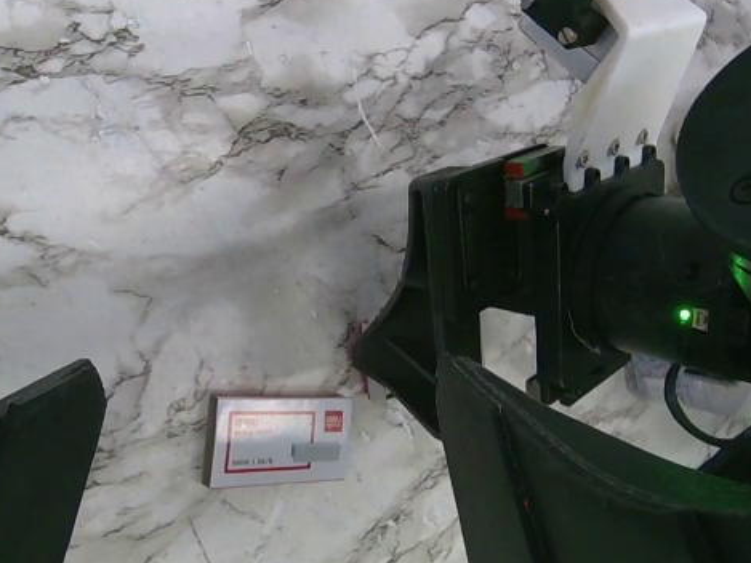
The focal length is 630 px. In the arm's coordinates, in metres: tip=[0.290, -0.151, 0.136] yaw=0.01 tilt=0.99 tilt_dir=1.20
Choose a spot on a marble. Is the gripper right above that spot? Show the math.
Marble: pixel (216, 83)
Where the gripper would land: (131, 342)
Gap right in the picture ≈ 0.036 m
Gap up in the picture ≈ 0.111 m
Picture right, in the arm's axes = (cos(yaw), sin(yaw)) = (cos(0.01), sin(0.01)) = (1.000, 0.010)
Picture up, in the arm's axes = (-sin(yaw), cos(yaw)) = (-0.010, 1.000)
Move = gap right × picture right + gap up × picture up = 0.036 × (1.000, 0.010) + 0.111 × (-0.010, 1.000) = (0.035, 0.111) m
Target = tip + move = (0.290, -0.151) + (0.035, 0.111) = (0.325, -0.040) m
Length of the move = √(0.035² + 0.111²) = 0.116 m
Lined up (within 0.02 m)? 0.116 ≥ 0.02, so no
